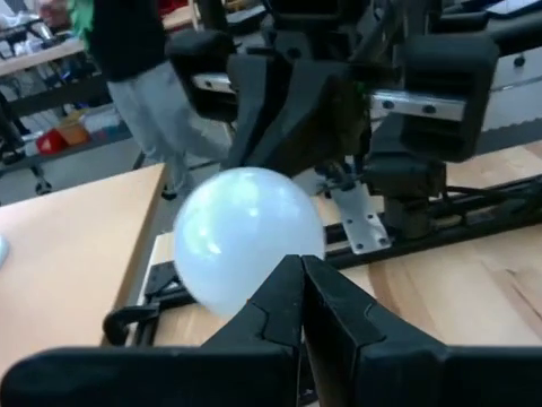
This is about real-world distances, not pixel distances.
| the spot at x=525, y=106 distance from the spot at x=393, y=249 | 2272 mm. |
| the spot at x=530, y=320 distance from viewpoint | 369 mm. |
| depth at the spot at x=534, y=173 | 542 mm. |
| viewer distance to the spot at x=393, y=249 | 473 mm. |
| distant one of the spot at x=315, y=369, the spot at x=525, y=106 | The spot at x=525, y=106. |
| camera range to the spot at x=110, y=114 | 2258 mm. |
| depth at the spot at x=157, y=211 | 764 mm. |
